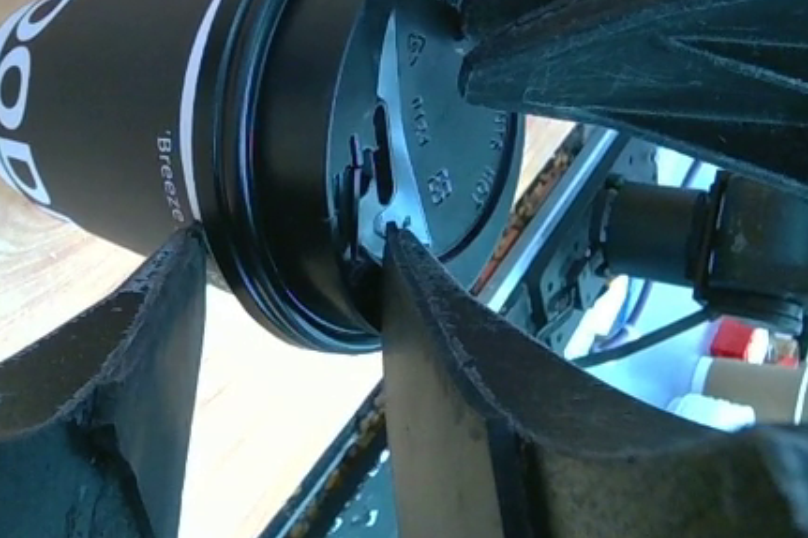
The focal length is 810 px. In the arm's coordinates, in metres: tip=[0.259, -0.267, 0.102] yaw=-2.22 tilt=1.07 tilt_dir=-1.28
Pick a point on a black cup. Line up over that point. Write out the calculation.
Black cup: pixel (90, 105)
Spot straight below the gripper: (38, 189)
Error right in the image ≈ -0.015 m (measured parallel to the ground, though from here the point appears right of the landing spot)
Error up in the image ≈ 0.024 m
Image right, in the arm's axes = (cos(yaw), sin(yaw)) = (cos(-2.22), sin(-2.22)) = (-0.605, -0.797)
Image up, in the arm's axes = (-sin(yaw), cos(yaw)) = (0.797, -0.605)
Move = error right · image right + error up · image up = -0.015 · (-0.605, -0.797) + 0.024 · (0.797, -0.605) = (0.028, -0.003) m
Goal = tip + move = (0.259, -0.267) + (0.028, -0.003) = (0.287, -0.270) m
Distance to move = √(0.028² + (-0.003)²) = 0.028 m
Lined up before moving (within 0.02 m)? 0.028 ≥ 0.02, so no
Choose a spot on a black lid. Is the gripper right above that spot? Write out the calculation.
Black lid: pixel (315, 122)
Spot straight below the gripper: (38, 189)
Error right in the image ≈ -0.013 m (measured parallel to the ground, though from here the point appears right of the landing spot)
Error up in the image ≈ 0.024 m
Image right, in the arm's axes = (cos(yaw), sin(yaw)) = (cos(-2.22), sin(-2.22)) = (-0.605, -0.797)
Image up, in the arm's axes = (-sin(yaw), cos(yaw)) = (0.797, -0.605)
Move = error right · image right + error up · image up = -0.013 · (-0.605, -0.797) + 0.024 · (0.797, -0.605) = (0.027, -0.004) m
Goal = tip + move = (0.259, -0.267) + (0.027, -0.004) = (0.286, -0.271) m
Distance to move = √(0.027² + (-0.004)²) = 0.027 m
Lined up (within 0.02 m)? 0.027 ≥ 0.02, so no
